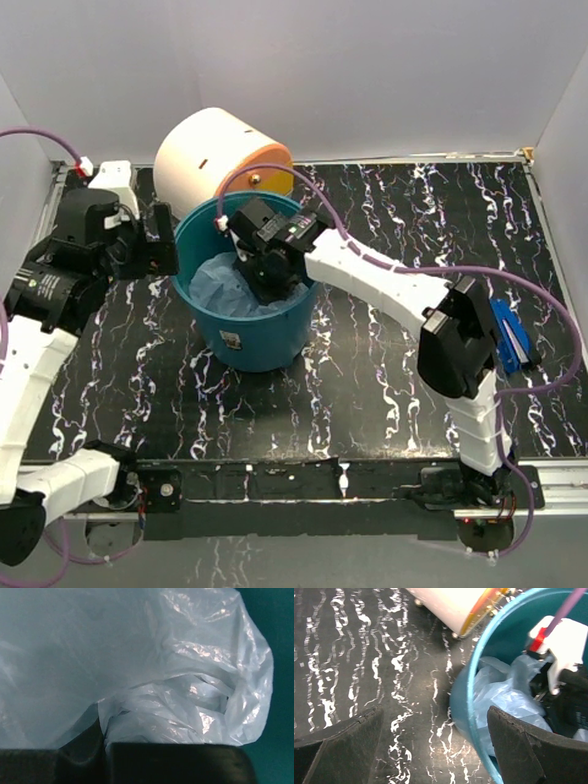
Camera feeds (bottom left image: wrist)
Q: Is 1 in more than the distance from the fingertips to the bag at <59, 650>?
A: No
